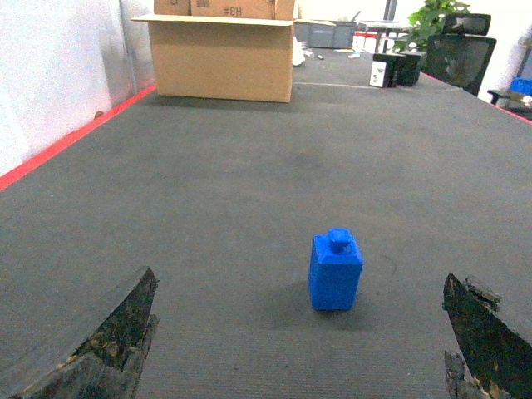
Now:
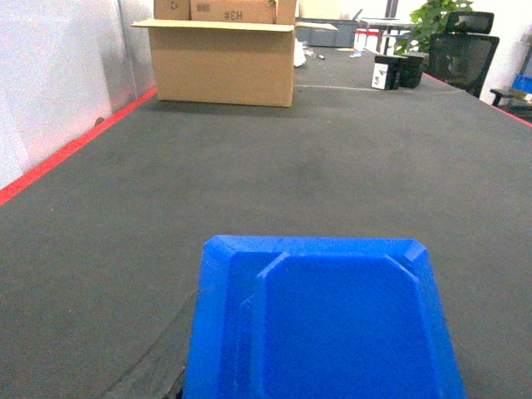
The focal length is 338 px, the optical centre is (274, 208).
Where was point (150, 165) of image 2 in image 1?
[149, 154]
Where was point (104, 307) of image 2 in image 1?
[102, 285]
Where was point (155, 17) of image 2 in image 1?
[155, 12]
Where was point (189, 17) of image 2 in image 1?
[189, 13]
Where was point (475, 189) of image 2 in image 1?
[472, 179]
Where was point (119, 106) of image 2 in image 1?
[118, 101]
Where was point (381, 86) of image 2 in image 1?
[379, 84]
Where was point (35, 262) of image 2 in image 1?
[34, 243]
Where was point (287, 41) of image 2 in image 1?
[285, 37]
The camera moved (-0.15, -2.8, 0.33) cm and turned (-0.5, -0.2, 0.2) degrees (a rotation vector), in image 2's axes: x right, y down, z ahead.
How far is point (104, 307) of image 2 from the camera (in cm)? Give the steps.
In image 1: (102, 285)
Lens distortion: small
With the camera's turn undone = (102, 285) rotated by (0.5, 0.2, -0.2) degrees = (104, 282)
Disparity in y = 282 - 307 = -25 px
Pixels from centre = 282 - 208 = 74 px
Depth = (focal length * move down - pixels from centre * move ahead) / disparity = (338 * (-2.8) - 74 * 0.33) / (-25) = (-946.4 - 24.42) / (-25) = -970.82 / (-25) = 38.8 cm
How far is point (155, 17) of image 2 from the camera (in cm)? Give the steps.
In image 1: (155, 12)
Lens distortion: small
With the camera's turn undone = (155, 12) rotated by (0.5, 0.2, -0.2) degrees = (155, 9)
Disparity in y = 9 - 17 = -8 px, too small to triangulate
Estimated depth ~ 105.1 cm
